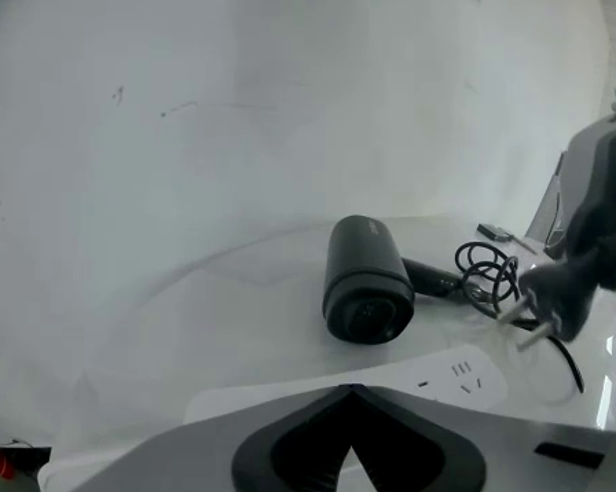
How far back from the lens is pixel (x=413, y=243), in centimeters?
I'd say 32.2cm.

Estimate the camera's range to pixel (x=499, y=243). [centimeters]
36.4cm from the camera.

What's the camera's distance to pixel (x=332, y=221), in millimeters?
It's 381mm away.

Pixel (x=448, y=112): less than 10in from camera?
No.

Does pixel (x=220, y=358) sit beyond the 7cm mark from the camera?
Yes.

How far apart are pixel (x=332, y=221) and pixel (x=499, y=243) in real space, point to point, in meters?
It comes to 0.401m.

